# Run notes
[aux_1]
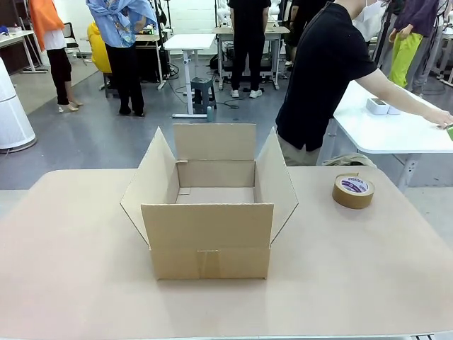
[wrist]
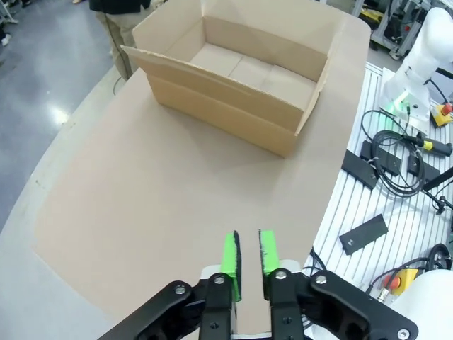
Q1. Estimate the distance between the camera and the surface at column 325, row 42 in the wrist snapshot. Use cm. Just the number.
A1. 51.7

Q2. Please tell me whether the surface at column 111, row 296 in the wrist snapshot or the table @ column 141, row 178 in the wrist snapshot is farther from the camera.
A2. table @ column 141, row 178 in the wrist snapshot

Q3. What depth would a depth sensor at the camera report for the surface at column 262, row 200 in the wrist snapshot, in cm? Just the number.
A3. 52.1

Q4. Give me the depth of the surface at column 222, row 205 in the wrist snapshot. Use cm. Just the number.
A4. 51.8

